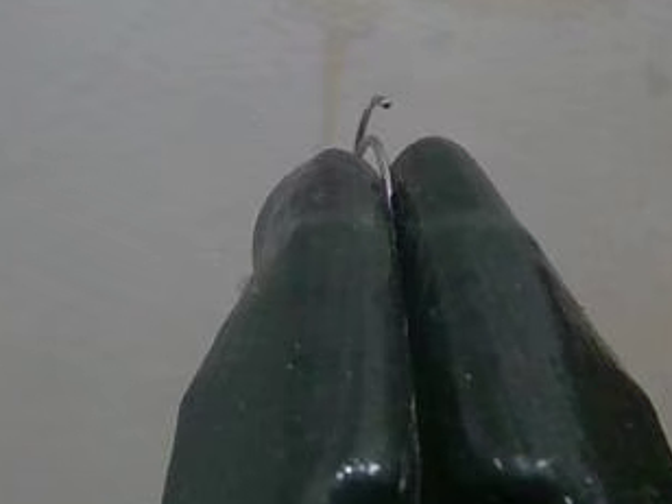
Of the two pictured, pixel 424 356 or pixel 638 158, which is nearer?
pixel 424 356

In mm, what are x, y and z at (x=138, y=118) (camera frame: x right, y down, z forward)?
(-132, -88, 580)

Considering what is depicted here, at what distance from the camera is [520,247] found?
0.07 meters

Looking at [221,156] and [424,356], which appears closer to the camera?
[424,356]

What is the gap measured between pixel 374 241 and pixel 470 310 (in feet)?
0.04

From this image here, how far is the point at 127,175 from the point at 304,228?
55.0 cm

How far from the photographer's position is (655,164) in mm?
523

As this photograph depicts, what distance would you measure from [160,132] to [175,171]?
2.9cm

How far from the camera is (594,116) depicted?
51.4 centimetres

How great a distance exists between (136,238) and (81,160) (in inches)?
2.67

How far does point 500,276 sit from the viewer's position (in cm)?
7.0

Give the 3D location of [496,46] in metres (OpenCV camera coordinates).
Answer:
(0.092, -0.118, 0.505)

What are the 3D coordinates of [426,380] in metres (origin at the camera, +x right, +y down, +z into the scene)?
(0.006, 0.009, 0.066)

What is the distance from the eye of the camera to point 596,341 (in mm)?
70

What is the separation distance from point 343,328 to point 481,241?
1.6 centimetres

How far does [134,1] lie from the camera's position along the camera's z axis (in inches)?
21.17

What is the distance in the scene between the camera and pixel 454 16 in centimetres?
50.0

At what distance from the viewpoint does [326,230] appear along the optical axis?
75mm

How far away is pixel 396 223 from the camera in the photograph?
0.271 ft

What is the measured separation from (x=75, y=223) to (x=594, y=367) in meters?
0.60
